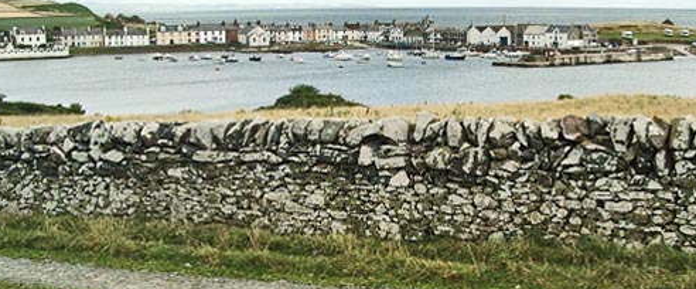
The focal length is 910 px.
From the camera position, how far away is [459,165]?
35.5ft

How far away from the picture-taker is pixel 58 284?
31.5 ft

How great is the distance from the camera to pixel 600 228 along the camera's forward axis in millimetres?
10367

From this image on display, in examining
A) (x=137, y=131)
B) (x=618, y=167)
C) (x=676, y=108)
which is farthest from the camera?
(x=676, y=108)

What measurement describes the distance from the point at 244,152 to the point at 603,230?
4.61 metres

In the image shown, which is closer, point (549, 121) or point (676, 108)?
point (549, 121)

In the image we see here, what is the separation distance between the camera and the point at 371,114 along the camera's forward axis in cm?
2515

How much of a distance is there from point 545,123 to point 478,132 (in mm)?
792

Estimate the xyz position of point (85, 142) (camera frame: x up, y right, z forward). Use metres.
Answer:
(0.03, -3.64, 12.76)

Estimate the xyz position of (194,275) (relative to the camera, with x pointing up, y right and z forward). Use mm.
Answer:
(-1403, -1644, 9811)

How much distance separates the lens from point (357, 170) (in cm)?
1140

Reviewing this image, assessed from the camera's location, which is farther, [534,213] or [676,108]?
[676,108]

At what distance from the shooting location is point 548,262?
32.7 ft

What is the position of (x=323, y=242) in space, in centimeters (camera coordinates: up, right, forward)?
(-118, -30, 1095)

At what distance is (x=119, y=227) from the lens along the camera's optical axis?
1190cm

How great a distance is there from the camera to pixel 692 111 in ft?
97.1

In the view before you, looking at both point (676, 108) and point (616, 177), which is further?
point (676, 108)

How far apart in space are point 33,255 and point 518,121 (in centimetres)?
603

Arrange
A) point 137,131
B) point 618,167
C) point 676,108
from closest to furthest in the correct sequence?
1. point 618,167
2. point 137,131
3. point 676,108

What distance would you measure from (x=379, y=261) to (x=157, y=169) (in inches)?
153

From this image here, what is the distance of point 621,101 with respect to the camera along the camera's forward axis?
35.4m

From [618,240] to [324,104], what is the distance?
115ft

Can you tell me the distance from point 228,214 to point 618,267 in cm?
513
